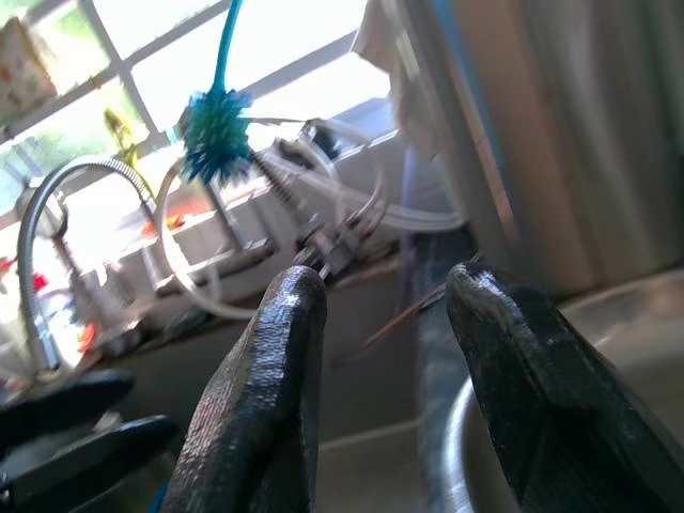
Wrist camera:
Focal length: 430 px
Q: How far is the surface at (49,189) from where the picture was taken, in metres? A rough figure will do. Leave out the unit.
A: 0.48
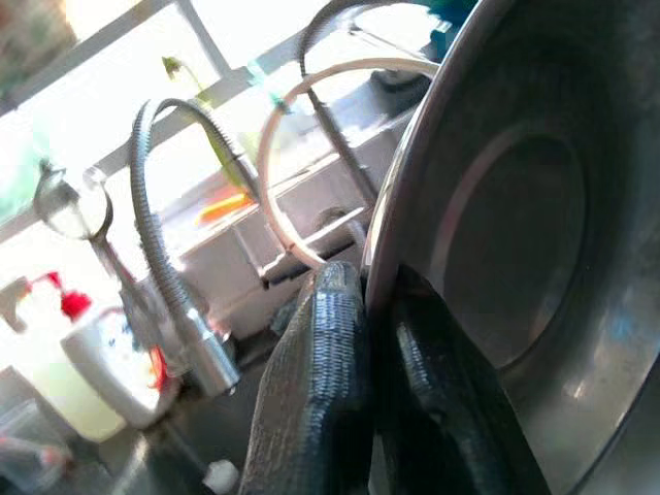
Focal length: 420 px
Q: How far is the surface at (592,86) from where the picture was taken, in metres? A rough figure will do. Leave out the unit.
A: 0.13
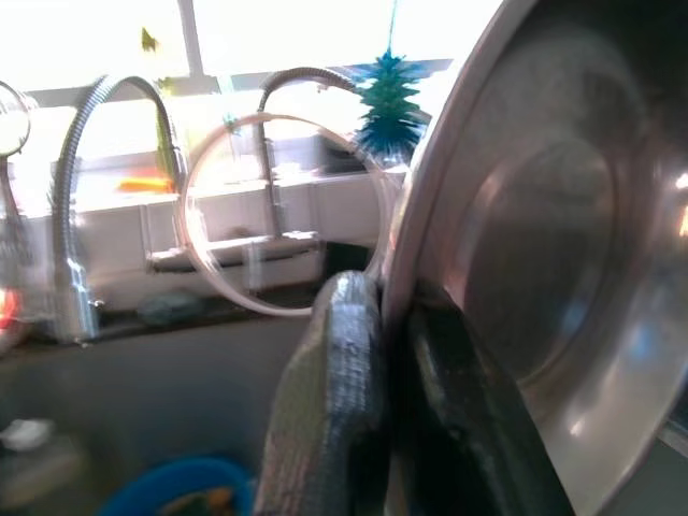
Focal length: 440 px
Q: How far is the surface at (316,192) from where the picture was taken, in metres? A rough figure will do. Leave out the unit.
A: 0.51
